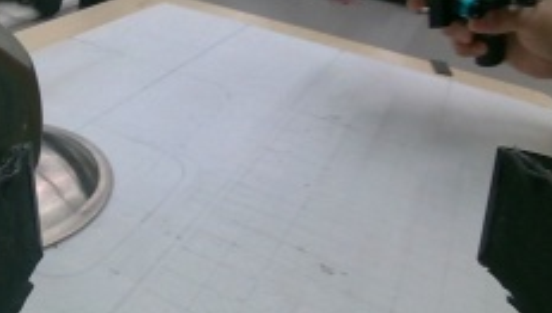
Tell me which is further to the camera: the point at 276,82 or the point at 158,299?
the point at 276,82

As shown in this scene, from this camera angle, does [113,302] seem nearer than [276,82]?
Yes

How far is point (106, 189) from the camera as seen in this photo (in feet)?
1.080

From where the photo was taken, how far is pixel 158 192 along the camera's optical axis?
34.2 cm

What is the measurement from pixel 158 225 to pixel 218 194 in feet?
0.174

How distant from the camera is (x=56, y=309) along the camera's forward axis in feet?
0.810

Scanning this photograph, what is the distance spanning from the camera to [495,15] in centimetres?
46.2

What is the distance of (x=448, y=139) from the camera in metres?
0.494

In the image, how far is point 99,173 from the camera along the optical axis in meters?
0.341

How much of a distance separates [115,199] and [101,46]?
0.264m

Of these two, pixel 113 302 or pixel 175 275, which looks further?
pixel 175 275

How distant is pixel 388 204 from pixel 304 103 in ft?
0.499

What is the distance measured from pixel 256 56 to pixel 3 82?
375mm

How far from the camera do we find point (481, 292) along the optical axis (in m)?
0.325

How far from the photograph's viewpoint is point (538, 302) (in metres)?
0.088

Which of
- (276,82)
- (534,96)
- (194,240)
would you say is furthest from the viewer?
(534,96)

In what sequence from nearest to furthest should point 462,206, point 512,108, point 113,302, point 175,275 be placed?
point 113,302, point 175,275, point 462,206, point 512,108

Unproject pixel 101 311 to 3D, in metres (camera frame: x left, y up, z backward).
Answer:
(0.088, -0.078, -0.252)

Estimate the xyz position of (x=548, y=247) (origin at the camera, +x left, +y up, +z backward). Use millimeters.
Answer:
(-41, -14, -86)

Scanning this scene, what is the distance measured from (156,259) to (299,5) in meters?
3.098

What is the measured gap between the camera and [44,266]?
26.8 cm

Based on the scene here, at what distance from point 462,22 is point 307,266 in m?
0.281

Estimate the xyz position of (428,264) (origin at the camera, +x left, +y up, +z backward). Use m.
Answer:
(-0.093, -0.066, -0.337)
